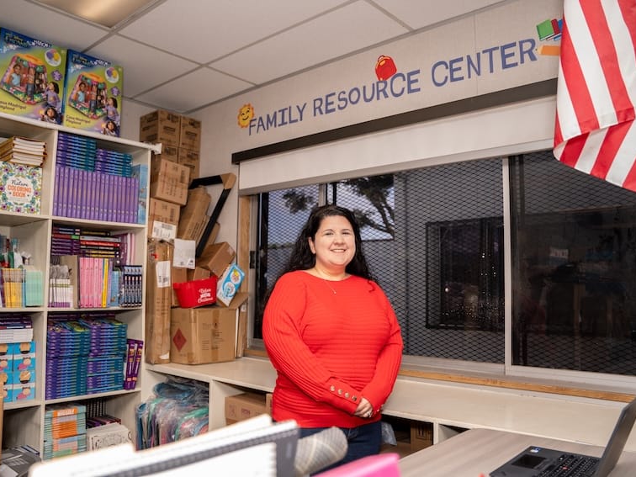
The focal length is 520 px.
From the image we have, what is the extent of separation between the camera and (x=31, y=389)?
281 centimetres

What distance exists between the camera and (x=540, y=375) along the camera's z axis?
7.99 ft

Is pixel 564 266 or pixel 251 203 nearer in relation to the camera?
pixel 564 266

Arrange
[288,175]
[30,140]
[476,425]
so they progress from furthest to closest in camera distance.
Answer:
[288,175] → [30,140] → [476,425]

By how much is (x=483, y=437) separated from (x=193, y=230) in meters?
2.54

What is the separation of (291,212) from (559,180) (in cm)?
171

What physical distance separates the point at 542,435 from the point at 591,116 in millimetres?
1113

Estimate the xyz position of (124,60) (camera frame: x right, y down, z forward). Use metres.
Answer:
(-1.21, -1.11, 3.25)

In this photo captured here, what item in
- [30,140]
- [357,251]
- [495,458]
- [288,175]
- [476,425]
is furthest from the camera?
[288,175]

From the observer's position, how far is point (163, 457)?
512mm

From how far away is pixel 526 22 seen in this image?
2.47 meters

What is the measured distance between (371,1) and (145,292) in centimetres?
214

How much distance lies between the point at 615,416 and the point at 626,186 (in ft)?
2.92

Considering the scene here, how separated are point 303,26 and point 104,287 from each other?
188cm

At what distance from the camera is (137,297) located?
3.23 metres

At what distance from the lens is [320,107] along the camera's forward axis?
10.7ft

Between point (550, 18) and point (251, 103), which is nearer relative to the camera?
point (550, 18)

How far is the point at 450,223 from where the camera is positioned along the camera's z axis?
2.79 meters

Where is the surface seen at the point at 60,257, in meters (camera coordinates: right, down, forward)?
(-1.49, 0.11, 3.01)

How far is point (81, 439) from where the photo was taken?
119 inches

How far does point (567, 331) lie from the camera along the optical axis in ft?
7.94

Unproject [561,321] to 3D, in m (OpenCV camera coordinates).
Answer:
(1.13, 0.39, 2.44)
